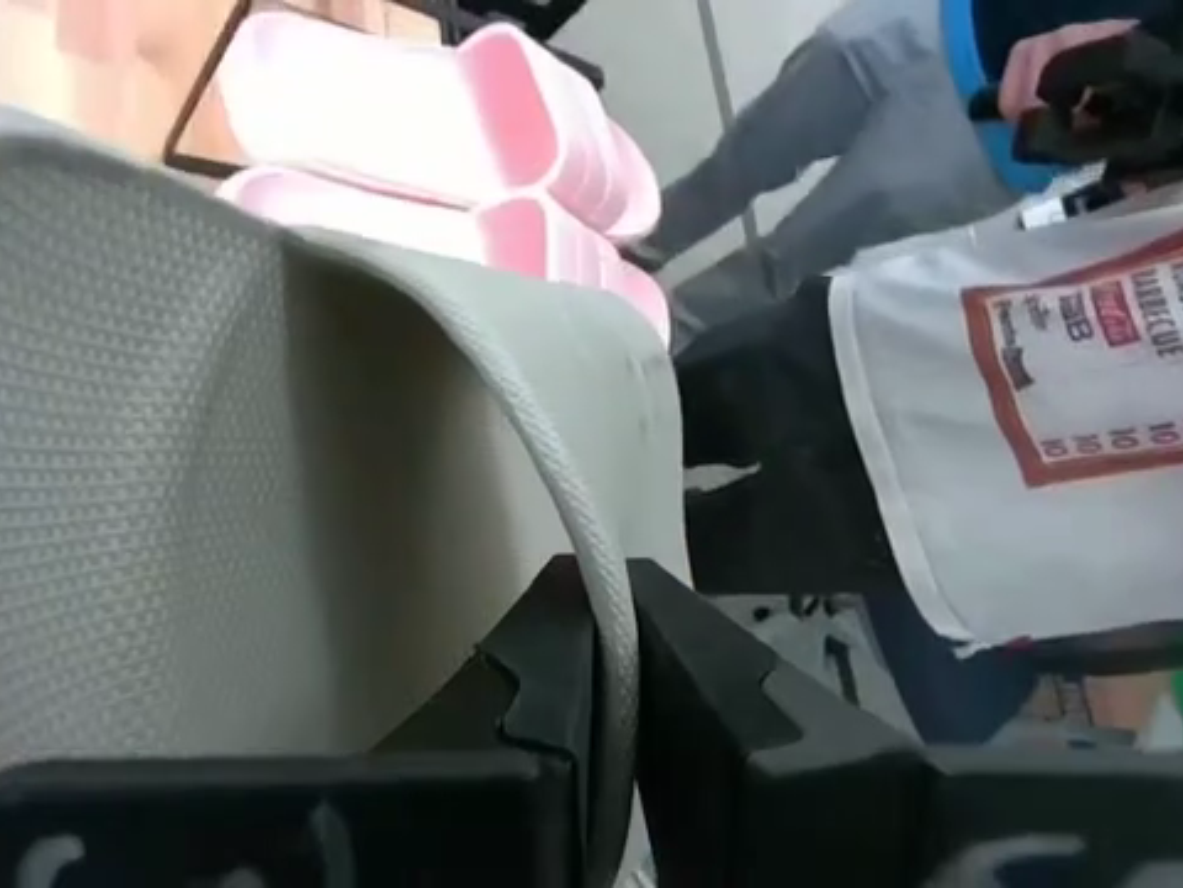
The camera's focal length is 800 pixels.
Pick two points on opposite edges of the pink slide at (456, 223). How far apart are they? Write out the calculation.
Physical size ≈ 20.5 cm
Endpoints: (275, 168), (657, 284)
Apparent size = √((657 − 275)² + (284 − 168)²) = 399 px
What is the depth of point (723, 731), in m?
0.062
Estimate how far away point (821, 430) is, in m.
0.879
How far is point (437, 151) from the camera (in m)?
0.383
